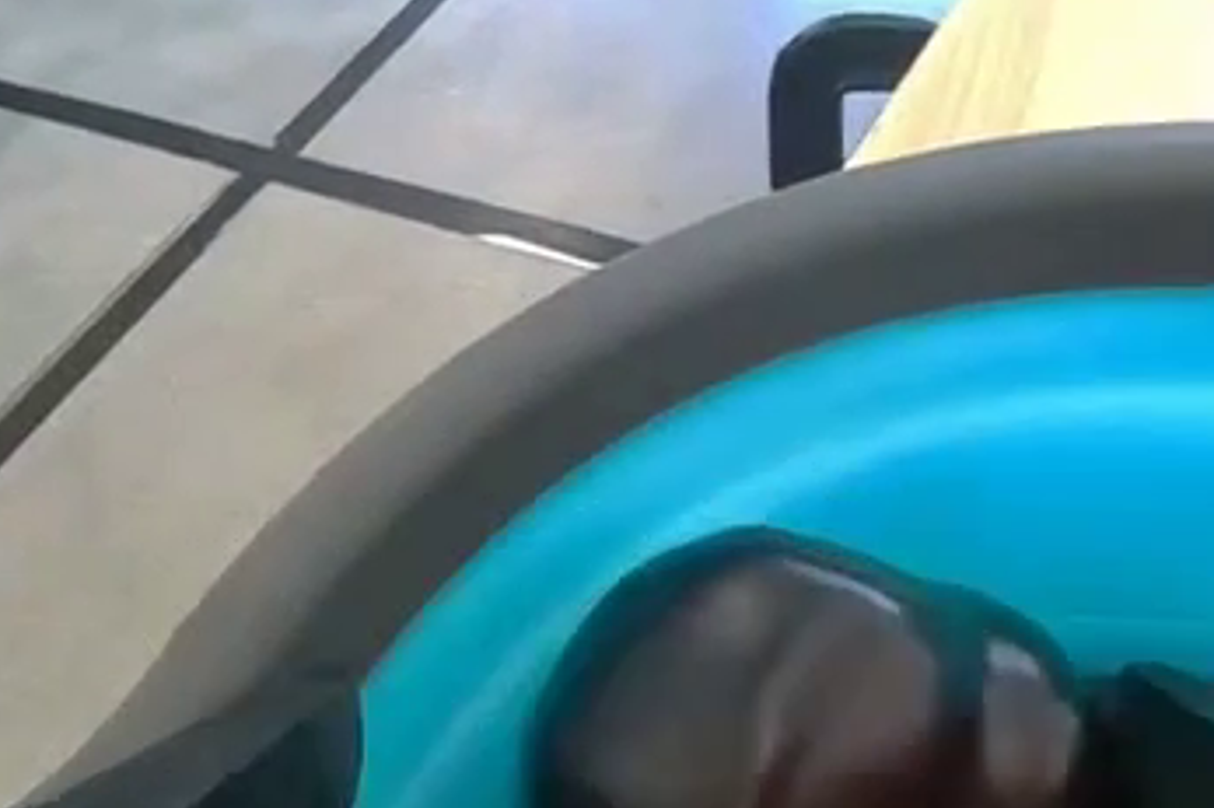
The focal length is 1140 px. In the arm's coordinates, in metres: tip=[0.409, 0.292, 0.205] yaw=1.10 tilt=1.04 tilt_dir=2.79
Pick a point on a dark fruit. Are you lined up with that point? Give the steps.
Dark fruit: pixel (806, 806)
Going straight down, the gripper lands at: (759, 717)
Offset right in the image ≈ 0.004 m
Offset up in the image ≈ -0.012 m
Image right, in the arm's axes = (cos(yaw), sin(yaw)) = (cos(1.10), sin(1.10)) = (0.454, 0.891)
Image up, in the arm's axes = (-sin(yaw), cos(yaw)) = (-0.891, 0.454)
Move = offset right * image right + offset up * image up = 0.004 * (0.454, 0.891) + (-0.012) * (-0.891, 0.454) = (0.013, -0.002) m
Target = tip + move = (0.409, 0.292) + (0.013, -0.002) = (0.422, 0.290) m
Length of the move = sqrt(0.013^2 + (-0.002)^2) = 0.013 m
Lined up (within 0.02 m)? 0.013 < 0.02, so yes
